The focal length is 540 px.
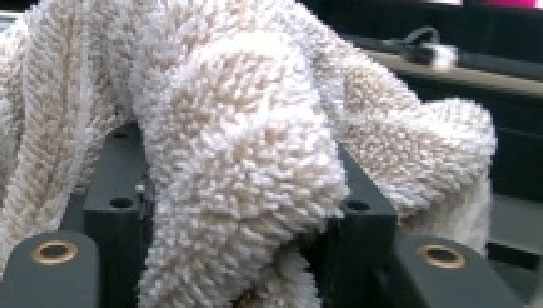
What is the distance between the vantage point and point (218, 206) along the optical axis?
72 millimetres

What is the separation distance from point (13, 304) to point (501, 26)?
5.680 ft

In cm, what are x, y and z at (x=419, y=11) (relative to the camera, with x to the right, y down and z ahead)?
(40.2, -40.0, 161.8)

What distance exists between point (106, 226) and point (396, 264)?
0.04 m

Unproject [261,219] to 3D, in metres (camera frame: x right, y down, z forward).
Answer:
(-0.002, 0.009, 0.073)

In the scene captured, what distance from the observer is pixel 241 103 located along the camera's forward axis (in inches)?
3.03

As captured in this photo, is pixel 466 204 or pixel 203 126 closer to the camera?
pixel 203 126

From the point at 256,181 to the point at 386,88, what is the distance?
68mm

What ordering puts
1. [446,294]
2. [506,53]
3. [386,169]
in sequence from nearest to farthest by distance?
1. [446,294]
2. [386,169]
3. [506,53]

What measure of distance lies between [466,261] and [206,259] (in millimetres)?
34

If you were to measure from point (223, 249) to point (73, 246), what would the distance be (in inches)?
0.79

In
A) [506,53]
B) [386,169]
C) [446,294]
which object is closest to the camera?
[446,294]

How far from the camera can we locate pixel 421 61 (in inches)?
51.49

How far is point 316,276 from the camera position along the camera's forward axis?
0.08 meters

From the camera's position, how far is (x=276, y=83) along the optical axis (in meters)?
0.08

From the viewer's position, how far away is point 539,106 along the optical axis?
1.17 metres

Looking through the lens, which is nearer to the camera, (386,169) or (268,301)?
(268,301)

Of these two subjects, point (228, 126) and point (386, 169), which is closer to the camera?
point (228, 126)

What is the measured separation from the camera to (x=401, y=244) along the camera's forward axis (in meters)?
0.08

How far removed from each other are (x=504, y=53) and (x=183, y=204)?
5.614 feet

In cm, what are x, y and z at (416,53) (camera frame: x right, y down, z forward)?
(32.4, -23.1, 133.0)

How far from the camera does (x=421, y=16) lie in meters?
1.62

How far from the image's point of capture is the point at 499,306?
0.225ft
